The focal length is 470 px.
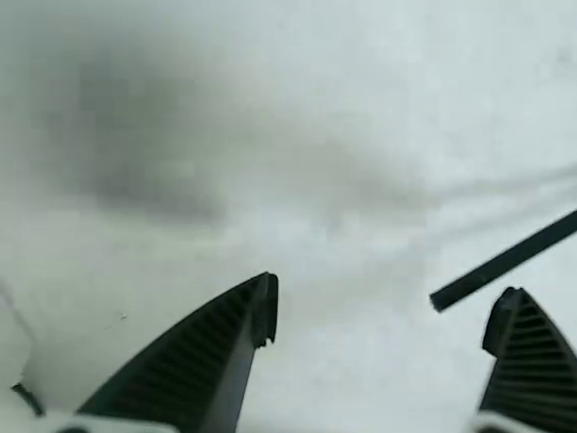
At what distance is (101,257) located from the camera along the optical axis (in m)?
0.153

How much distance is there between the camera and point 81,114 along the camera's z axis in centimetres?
11.6

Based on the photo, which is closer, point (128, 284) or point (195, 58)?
point (195, 58)

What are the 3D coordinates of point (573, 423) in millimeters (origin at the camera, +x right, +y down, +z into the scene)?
(49, 36, 81)

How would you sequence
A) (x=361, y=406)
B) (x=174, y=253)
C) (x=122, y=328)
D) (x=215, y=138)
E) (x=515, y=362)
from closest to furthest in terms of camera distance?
(x=515, y=362) → (x=215, y=138) → (x=174, y=253) → (x=122, y=328) → (x=361, y=406)

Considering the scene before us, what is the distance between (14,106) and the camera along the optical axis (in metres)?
0.116

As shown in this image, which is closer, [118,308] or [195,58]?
[195,58]

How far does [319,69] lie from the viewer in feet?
0.343

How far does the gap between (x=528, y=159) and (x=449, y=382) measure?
118mm

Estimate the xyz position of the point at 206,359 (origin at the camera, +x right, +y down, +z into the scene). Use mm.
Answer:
(-17, 30, 96)

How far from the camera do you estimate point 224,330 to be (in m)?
0.106

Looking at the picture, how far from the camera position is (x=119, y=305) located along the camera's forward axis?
6.69 inches

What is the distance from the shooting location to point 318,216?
0.443 feet

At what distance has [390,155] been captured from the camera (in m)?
0.119

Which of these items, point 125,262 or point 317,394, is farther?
point 317,394

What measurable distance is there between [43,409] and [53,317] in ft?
0.286

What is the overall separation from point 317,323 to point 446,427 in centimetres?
11.4

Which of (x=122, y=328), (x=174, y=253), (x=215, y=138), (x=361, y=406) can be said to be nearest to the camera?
(x=215, y=138)

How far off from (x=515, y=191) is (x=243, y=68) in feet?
0.257

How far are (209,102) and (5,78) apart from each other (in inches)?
1.89

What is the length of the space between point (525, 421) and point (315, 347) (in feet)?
0.350

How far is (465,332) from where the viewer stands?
17.1 cm

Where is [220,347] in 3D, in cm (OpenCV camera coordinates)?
(-1.5, 2.8, 10.0)
